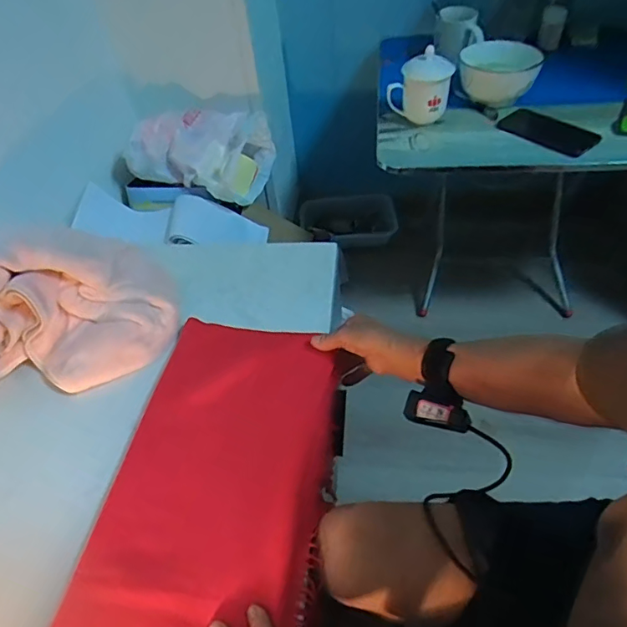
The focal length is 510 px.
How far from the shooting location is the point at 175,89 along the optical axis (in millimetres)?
1093

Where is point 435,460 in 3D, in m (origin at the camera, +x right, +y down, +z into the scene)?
(0.253, 0.303, 1.050)

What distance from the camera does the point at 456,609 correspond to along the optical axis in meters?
0.485

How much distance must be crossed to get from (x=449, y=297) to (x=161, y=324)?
0.813 m

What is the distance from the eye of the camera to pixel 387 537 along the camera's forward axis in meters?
0.491

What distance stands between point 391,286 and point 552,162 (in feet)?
2.289

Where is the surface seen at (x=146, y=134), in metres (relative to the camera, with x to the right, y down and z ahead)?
(-0.329, -0.353, 1.000)

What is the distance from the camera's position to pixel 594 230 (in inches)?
48.02

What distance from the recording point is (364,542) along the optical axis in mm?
491

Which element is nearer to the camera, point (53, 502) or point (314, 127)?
point (53, 502)

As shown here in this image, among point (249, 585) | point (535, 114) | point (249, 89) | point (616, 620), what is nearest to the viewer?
point (616, 620)

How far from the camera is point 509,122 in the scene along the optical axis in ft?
3.113

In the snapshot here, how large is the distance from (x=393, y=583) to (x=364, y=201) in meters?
1.161

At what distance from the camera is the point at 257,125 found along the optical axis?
1.066 m

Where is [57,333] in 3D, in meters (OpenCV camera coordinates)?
(-0.369, 0.030, 0.732)

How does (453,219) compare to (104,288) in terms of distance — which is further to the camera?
(453,219)

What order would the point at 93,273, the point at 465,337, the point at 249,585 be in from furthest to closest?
the point at 465,337 > the point at 93,273 > the point at 249,585

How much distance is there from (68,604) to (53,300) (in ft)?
1.336

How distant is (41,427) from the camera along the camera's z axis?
64.3 centimetres

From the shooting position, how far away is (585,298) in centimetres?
136.3

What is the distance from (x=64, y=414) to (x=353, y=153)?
1.162 m

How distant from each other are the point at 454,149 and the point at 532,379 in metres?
0.552
